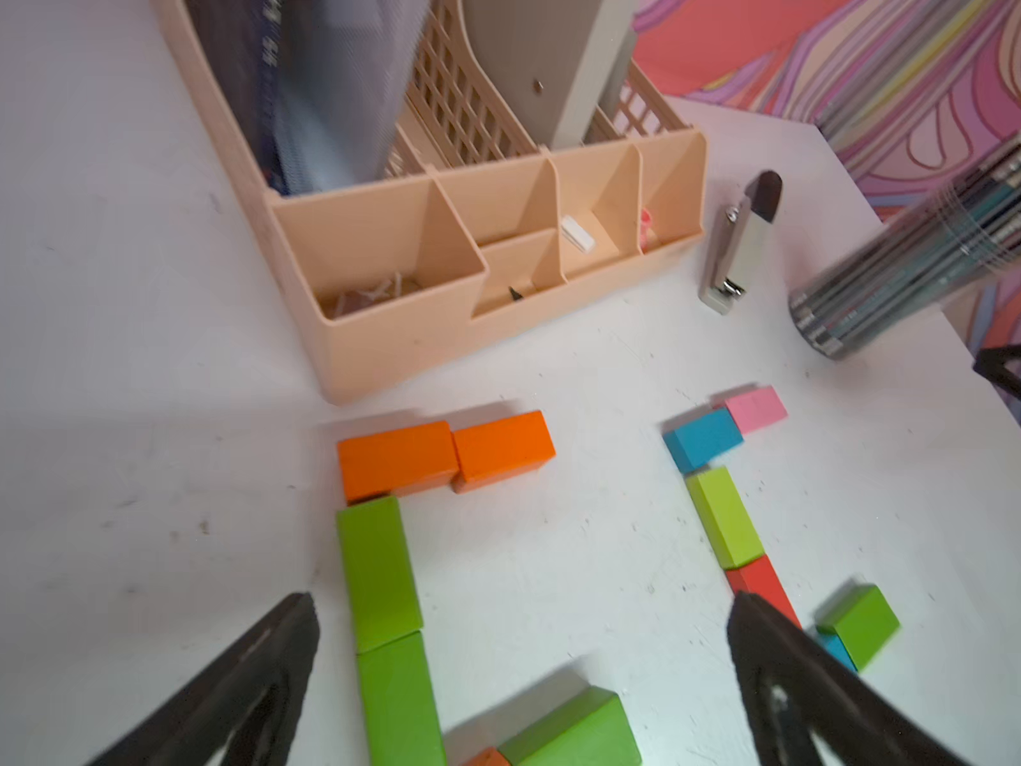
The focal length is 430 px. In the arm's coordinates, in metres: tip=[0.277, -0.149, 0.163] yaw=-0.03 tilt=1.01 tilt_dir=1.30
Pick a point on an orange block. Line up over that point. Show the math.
Orange block: at (505, 448)
Spot straight below the gripper: (423, 621)
Offset right in the image ≈ 0.038 m
Offset up in the image ≈ 0.081 m
Image right, in the arm's axes = (cos(yaw), sin(yaw)) = (cos(-0.03), sin(-0.03)) = (1.000, -0.030)
Image up, in the arm's axes = (-sin(yaw), cos(yaw)) = (0.030, 1.000)
Move = offset right · image right + offset up · image up = 0.038 · (1.000, -0.030) + 0.081 · (0.030, 1.000) = (0.040, 0.080) m
Goal = tip + move = (0.277, -0.149) + (0.040, 0.080) = (0.317, -0.069) m
Length of the move = √(0.040² + 0.080²) = 0.089 m
Lined up already (within 0.02 m)? 0.089 ≥ 0.02, so no
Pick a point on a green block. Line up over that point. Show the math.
Green block: at (386, 615)
Spot straight below the gripper: (423, 621)
Offset right in the image ≈ -0.017 m
Offset up in the image ≈ 0.001 m
Image right, in the arm's axes = (cos(yaw), sin(yaw)) = (cos(-0.03), sin(-0.03)) = (1.000, -0.030)
Image up, in the arm's axes = (-sin(yaw), cos(yaw)) = (0.030, 1.000)
Move = offset right · image right + offset up · image up = -0.017 · (1.000, -0.030) + 0.001 · (0.030, 1.000) = (-0.017, 0.002) m
Goal = tip + move = (0.277, -0.149) + (-0.017, 0.002) = (0.260, -0.147) m
Length of the move = √((-0.017)² + 0.002²) = 0.017 m
Lined up already (within 0.02 m)? 0.017 < 0.02, so yes
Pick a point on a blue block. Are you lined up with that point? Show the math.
Blue block: at (709, 435)
Spot straight below the gripper: (423, 621)
Offset right in the image ≈ 0.199 m
Offset up in the image ≈ 0.113 m
Image right, in the arm's axes = (cos(yaw), sin(yaw)) = (cos(-0.03), sin(-0.03)) = (1.000, -0.030)
Image up, in the arm's axes = (-sin(yaw), cos(yaw)) = (0.030, 1.000)
Move = offset right · image right + offset up · image up = 0.199 · (1.000, -0.030) + 0.113 · (0.030, 1.000) = (0.202, 0.107) m
Goal = tip + move = (0.277, -0.149) + (0.202, 0.107) = (0.479, -0.042) m
Length of the move = √(0.202² + 0.107²) = 0.229 m
Lined up (within 0.02 m)? 0.229 ≥ 0.02, so no
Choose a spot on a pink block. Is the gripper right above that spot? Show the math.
Pink block: at (756, 408)
Spot straight below the gripper: (423, 621)
Offset right in the image ≈ 0.251 m
Offset up in the image ≈ 0.141 m
Image right, in the arm's axes = (cos(yaw), sin(yaw)) = (cos(-0.03), sin(-0.03)) = (1.000, -0.030)
Image up, in the arm's axes = (-sin(yaw), cos(yaw)) = (0.030, 1.000)
Move = offset right · image right + offset up · image up = 0.251 · (1.000, -0.030) + 0.141 · (0.030, 1.000) = (0.255, 0.133) m
Goal = tip + move = (0.277, -0.149) + (0.255, 0.133) = (0.532, -0.016) m
Length of the move = √(0.255² + 0.133²) = 0.288 m
Lined up (within 0.02 m)? 0.288 ≥ 0.02, so no
